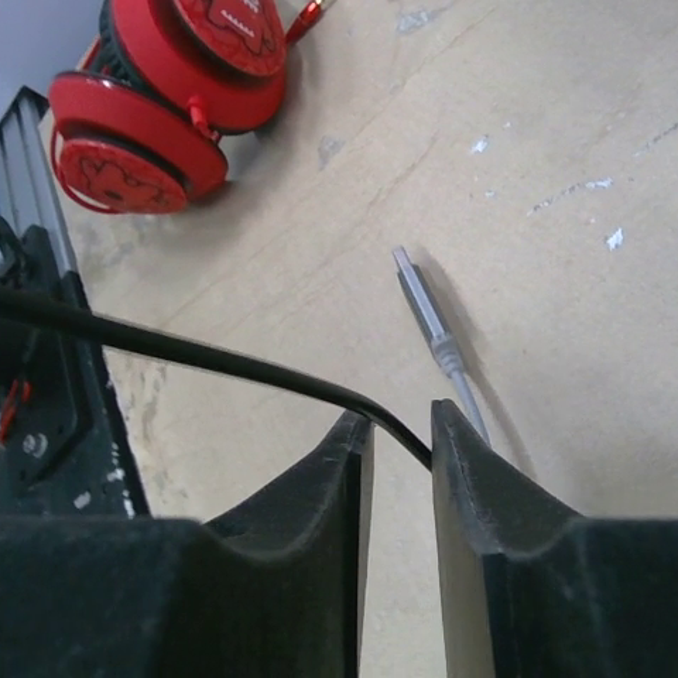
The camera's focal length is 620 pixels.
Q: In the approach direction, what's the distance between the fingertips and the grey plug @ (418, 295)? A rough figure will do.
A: 7cm.
